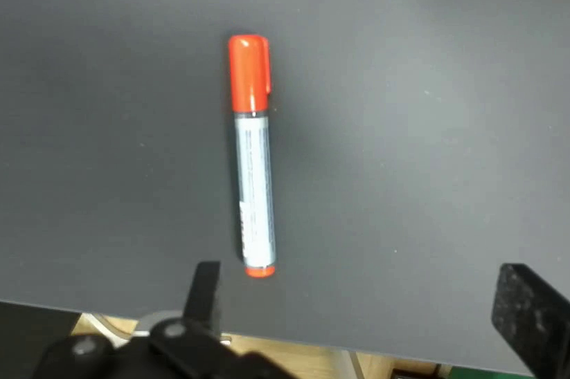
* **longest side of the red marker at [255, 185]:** 13.1 cm
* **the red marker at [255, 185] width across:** 1.9 cm
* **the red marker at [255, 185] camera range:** 27.1 cm
